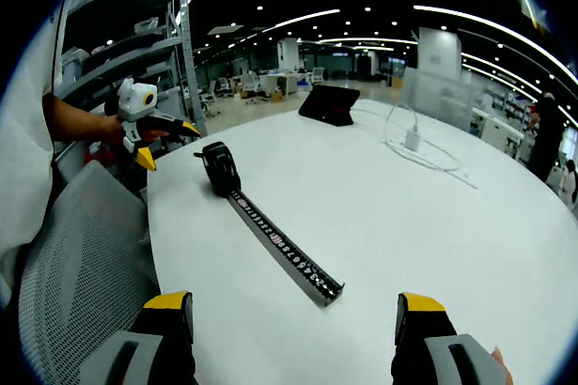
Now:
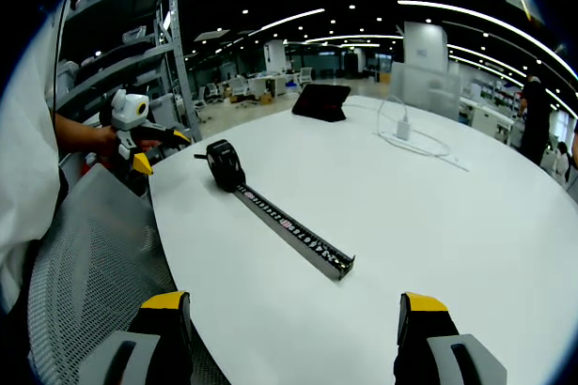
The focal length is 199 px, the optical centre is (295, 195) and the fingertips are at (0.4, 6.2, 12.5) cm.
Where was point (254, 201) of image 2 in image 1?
[246, 210]
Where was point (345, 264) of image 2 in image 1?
[333, 291]
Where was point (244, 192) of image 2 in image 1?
[238, 200]
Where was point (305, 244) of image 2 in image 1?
[294, 265]
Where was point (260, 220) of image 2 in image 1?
[251, 231]
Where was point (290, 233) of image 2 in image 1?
[279, 250]
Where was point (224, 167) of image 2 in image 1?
[218, 172]
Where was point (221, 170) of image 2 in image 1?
[215, 175]
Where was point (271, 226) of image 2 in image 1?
[261, 240]
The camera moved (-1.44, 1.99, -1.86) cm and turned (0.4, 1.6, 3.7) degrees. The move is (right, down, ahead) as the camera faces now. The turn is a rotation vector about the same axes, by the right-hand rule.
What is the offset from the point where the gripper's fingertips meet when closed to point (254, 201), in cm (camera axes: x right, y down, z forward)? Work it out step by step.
Same point in image 1: (246, 210)
Lens distortion: small
Without the rotation = (246, 210) rotated by (-0.4, -1.6, -3.7) degrees = (241, 215)
Shift in y = 215 − 201 = 14 px
Pixels from centre = 215 − 195 = 20 px
Depth = (focal length × move down − pixels from centre × move ahead) / shift = (199 × 1.99 − 20 × (-1.86)) / 14 = (396.01 − (-37.2)) / 14 = 433.21 / 14 = 30.9 cm
Right of the camera = (x − centre x) × depth / focal length = (254 − 295) × 30.9 / 199 = -6.4 cm
Down from the camera = (y − centre y) × depth / focal length = (201 − 195) × 30.9 / 199 = 0.9 cm
From the fingertips = (right, down, depth) − fingertips = (-6.4, 0.9, 30.9) − (0.4, 6.2, 12.5) = (-6.8, -5.3, 18.4) cm
If I closed now, would that point be between the fingertips? no
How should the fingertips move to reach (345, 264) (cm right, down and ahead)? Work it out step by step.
Same point in image 1: (333, 291)
Lens distortion: too large to triangulate
Depth ≈ 19.8 cm
Right of the camera ≈ 5.3 cm
Down from the camera ≈ 7.3 cm
From the fingertips = (right, down, depth) − fingertips = (5.3, 7.3, 19.8) − (0.4, 6.2, 12.5) = (4.9, 1.1, 7.3) cm
If I closed now, would that point be between the fingertips? no
